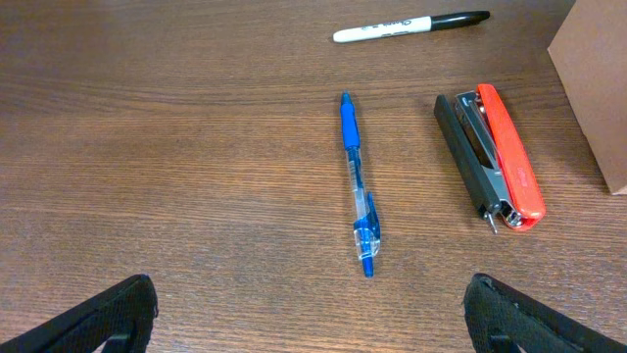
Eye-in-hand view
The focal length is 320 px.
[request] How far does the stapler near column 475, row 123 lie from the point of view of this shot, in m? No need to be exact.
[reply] I'd estimate 0.21m.
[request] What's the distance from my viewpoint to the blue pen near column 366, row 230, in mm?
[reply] The camera is 193mm from the blue pen near column 366, row 230.
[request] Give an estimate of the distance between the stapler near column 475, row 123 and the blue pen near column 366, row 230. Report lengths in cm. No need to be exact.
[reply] Looks like 10cm.
